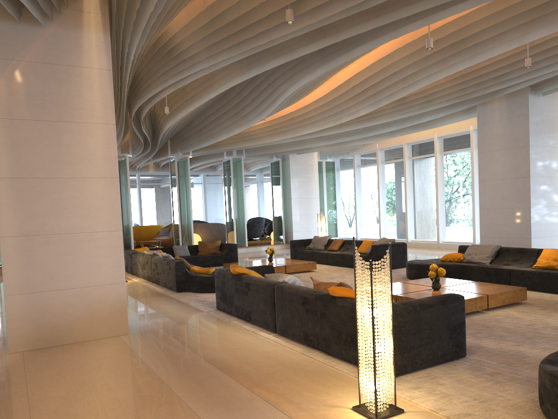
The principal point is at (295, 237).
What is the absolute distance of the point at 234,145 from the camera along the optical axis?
15.5 meters

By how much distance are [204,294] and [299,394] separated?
5000 millimetres

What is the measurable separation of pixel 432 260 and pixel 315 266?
106 inches

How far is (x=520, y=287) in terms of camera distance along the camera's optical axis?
256 inches

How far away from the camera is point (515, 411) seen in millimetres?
3170

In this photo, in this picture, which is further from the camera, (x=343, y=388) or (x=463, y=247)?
(x=463, y=247)

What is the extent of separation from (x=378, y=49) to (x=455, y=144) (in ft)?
23.8

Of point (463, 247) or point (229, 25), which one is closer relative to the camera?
point (229, 25)

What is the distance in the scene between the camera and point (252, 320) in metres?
5.94

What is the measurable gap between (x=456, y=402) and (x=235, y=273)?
3.62 m

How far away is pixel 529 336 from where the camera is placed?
4.91m

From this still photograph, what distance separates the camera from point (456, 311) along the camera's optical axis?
4197mm

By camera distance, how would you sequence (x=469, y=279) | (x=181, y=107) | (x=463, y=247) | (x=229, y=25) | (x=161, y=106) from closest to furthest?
(x=229, y=25) < (x=469, y=279) < (x=463, y=247) < (x=181, y=107) < (x=161, y=106)

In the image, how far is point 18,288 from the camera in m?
5.21

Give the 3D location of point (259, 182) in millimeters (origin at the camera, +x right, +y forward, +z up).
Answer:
(-1915, 25639, 2911)

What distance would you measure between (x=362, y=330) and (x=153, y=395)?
175 centimetres

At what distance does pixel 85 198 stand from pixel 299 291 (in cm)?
271

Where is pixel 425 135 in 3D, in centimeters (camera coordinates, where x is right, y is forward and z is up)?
(413, 1534, 325)

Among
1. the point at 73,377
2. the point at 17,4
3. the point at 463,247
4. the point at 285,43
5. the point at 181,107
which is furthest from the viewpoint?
the point at 181,107

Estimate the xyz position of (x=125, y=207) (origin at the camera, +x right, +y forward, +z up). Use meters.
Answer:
(-5.58, 15.80, 0.97)

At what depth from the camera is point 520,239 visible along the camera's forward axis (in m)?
10.0

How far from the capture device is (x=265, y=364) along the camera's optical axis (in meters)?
4.42

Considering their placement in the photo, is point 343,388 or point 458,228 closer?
point 343,388
